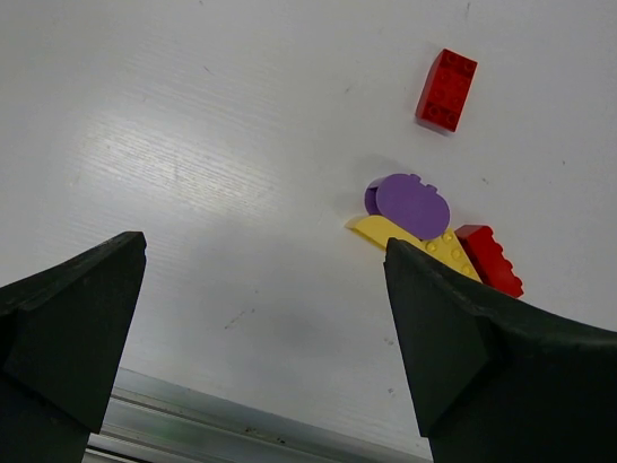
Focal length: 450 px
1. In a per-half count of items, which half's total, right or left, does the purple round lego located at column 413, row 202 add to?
right
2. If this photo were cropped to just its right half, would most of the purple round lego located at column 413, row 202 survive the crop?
yes
